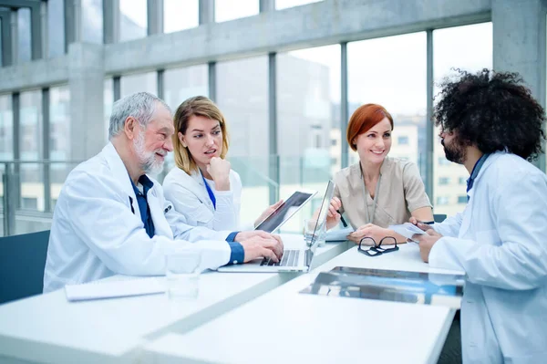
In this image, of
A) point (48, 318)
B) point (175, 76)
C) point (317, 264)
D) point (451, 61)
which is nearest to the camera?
point (48, 318)

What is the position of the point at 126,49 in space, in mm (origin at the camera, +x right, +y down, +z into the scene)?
(-2572, -2310, 8188)

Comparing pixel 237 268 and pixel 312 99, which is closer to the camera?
pixel 237 268

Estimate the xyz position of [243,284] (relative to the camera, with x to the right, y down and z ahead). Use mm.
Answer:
(-94, 325, 1492)

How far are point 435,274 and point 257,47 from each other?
557 centimetres

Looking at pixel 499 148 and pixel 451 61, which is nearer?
pixel 499 148

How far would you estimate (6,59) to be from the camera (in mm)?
10438

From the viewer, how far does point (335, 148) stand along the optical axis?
6.34 meters

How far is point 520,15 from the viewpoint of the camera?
4895mm

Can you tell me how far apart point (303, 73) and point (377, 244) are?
15.6 feet

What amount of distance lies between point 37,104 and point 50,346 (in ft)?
33.4

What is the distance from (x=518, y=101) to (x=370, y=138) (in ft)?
3.59

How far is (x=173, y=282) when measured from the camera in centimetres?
133

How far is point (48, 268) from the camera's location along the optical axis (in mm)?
1792

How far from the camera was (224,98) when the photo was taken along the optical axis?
734cm

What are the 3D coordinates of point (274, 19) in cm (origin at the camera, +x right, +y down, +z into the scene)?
(2, -225, 650)

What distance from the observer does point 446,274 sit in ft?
5.25

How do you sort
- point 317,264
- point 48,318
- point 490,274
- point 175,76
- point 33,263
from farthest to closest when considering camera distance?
1. point 175,76
2. point 33,263
3. point 317,264
4. point 490,274
5. point 48,318

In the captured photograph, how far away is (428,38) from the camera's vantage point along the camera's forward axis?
5.73 m

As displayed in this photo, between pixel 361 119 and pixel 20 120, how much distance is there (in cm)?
971

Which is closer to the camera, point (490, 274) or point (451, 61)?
point (490, 274)

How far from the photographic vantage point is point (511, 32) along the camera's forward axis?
494cm

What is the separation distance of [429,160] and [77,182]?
14.5 ft
